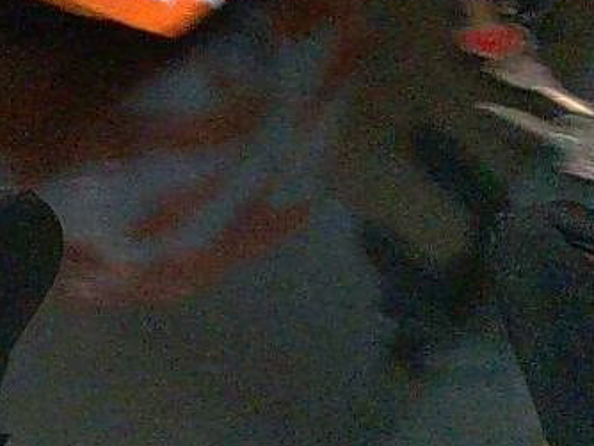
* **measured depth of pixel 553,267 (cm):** 9.1
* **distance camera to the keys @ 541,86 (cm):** 32.1
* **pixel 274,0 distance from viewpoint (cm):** 35.0
